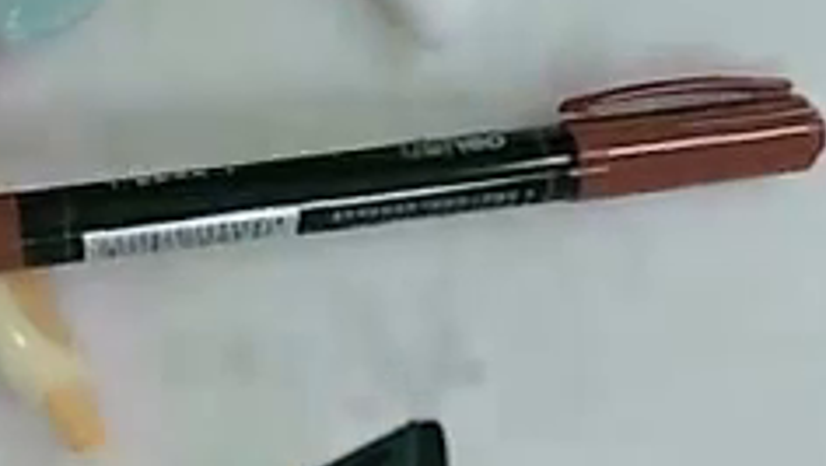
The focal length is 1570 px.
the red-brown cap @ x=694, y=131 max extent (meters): 0.04
